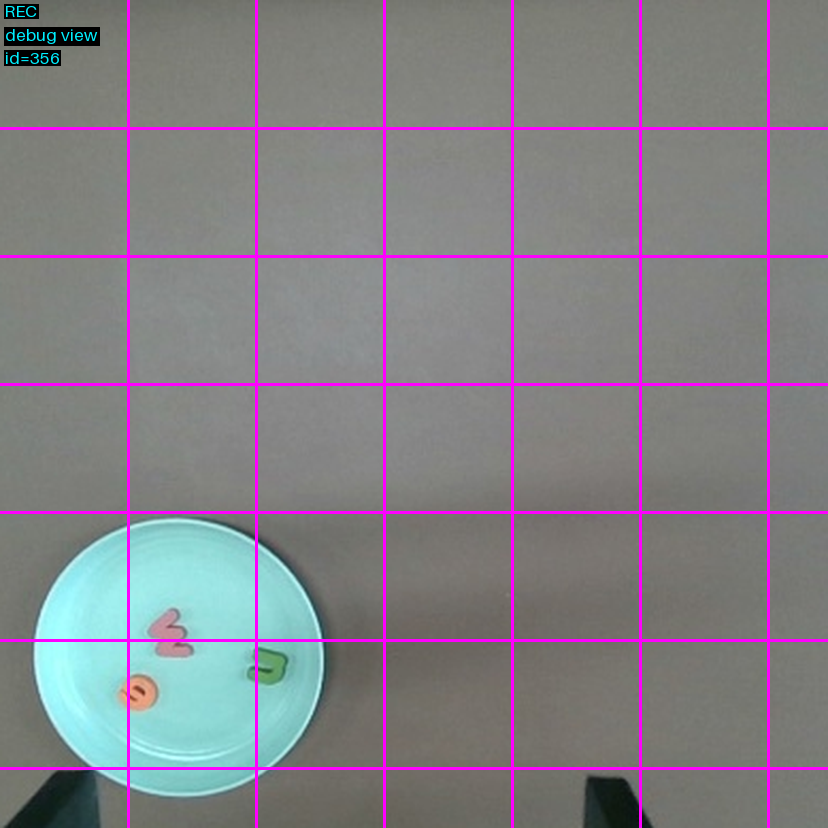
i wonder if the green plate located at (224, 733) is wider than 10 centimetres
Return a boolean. True
